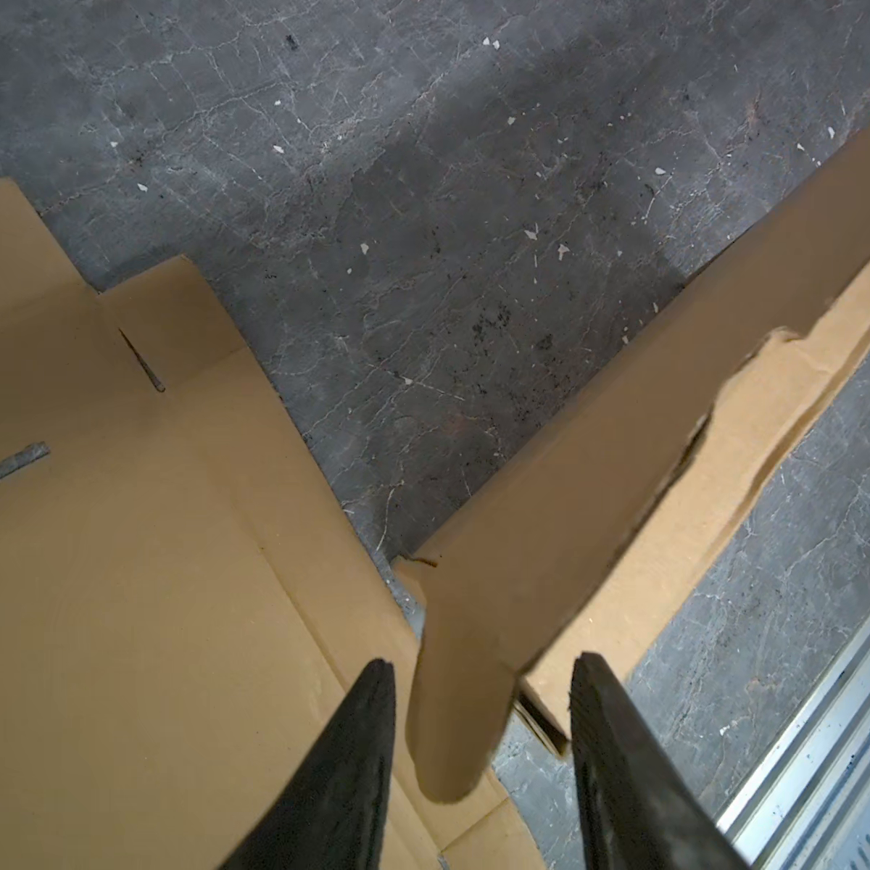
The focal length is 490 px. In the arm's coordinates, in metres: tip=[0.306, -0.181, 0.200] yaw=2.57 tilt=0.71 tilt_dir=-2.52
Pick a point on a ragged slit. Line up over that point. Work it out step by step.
Ragged slit: pixel (38, 451)
Going straight down, the gripper lands at: (377, 574)
Error right in the picture ≈ -0.157 m
Error up in the picture ≈ 0.058 m
Picture right, in the arm's axes = (cos(yaw), sin(yaw)) = (cos(2.57), sin(2.57)) = (-0.841, 0.541)
Picture up, in the arm's axes = (-sin(yaw), cos(yaw)) = (-0.541, -0.841)
Move = error right × picture right + error up × picture up = -0.157 × (-0.841, 0.541) + 0.058 × (-0.541, -0.841) = (0.101, -0.134) m
Target = tip + move = (0.306, -0.181) + (0.101, -0.134) = (0.407, -0.315) m
Distance to move = √(0.101² + (-0.134)²) = 0.168 m
Lined up to begin with (within 0.02 m)? 0.168 ≥ 0.02, so no
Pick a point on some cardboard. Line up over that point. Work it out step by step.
Cardboard: pixel (76, 663)
Going straight down, the gripper lands at: (377, 574)
Error right in the picture ≈ -0.133 m
Error up in the picture ≈ -0.032 m
Picture right, in the arm's axes = (cos(yaw), sin(yaw)) = (cos(2.57), sin(2.57)) = (-0.841, 0.541)
Picture up, in the arm's axes = (-sin(yaw), cos(yaw)) = (-0.541, -0.841)
Move = error right × picture right + error up × picture up = -0.133 × (-0.841, 0.541) + (-0.032) × (-0.541, -0.841) = (0.129, -0.045) m
Target = tip + move = (0.306, -0.181) + (0.129, -0.045) = (0.435, -0.226) m
Distance to move = √(0.129² + (-0.045)²) = 0.137 m
Lined up to begin with (within 0.02 m)? 0.137 ≥ 0.02, so no
